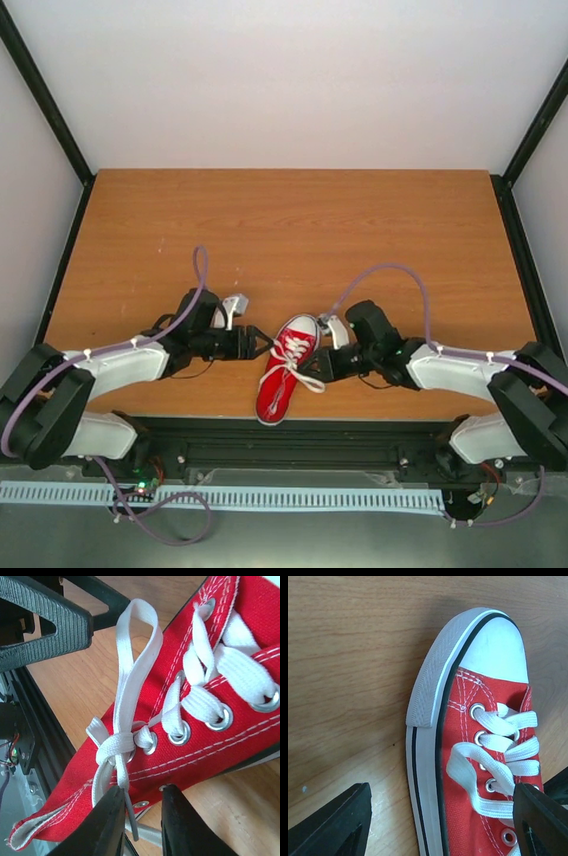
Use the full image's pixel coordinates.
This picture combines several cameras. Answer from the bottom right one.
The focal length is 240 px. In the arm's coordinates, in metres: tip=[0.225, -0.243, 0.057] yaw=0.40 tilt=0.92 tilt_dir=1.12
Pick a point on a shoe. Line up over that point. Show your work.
Shoe: at (491, 766)
Where the gripper would land: (382, 782)
Offset right in the picture: about 0.049 m
Offset up in the picture: about 0.008 m
Picture right, in the arm's axes = (cos(yaw), sin(yaw)) = (cos(0.40), sin(0.40)) = (0.921, 0.389)
Picture up, in the arm's axes = (-sin(yaw), cos(yaw)) = (-0.389, 0.921)
Move = offset right * picture right + offset up * picture up = 0.049 * (0.921, 0.389) + 0.008 * (-0.389, 0.921) = (0.042, 0.026) m
Goal = tip + move = (0.225, -0.243) + (0.042, 0.026) = (0.267, -0.217) m
Distance to move = sqrt(0.042^2 + 0.026^2) = 0.049 m
Lined up already (within 0.02 m)? 0.049 >= 0.02, so no
